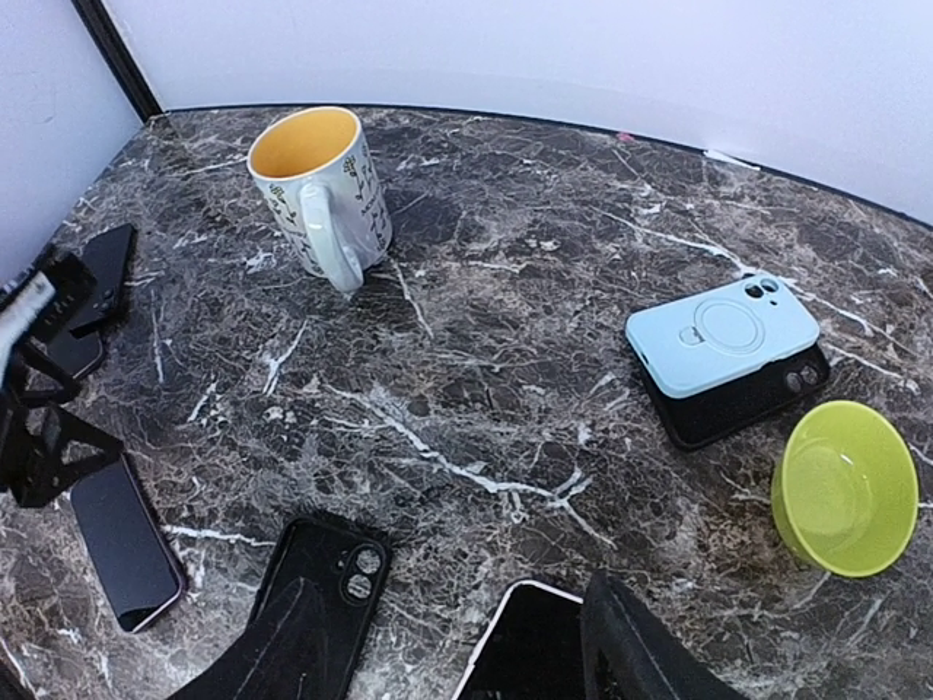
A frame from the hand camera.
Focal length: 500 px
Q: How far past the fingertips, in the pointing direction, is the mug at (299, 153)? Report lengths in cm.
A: 33.8 cm
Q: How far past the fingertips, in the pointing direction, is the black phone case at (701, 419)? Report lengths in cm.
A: 19.4 cm
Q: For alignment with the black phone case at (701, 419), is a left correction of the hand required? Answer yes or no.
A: no
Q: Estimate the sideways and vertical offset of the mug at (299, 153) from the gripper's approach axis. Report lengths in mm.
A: left 125 mm, up 72 mm
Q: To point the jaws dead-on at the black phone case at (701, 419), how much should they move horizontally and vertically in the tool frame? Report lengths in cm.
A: right 16.6 cm, down 8.5 cm
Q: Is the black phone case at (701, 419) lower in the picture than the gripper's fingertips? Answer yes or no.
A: no
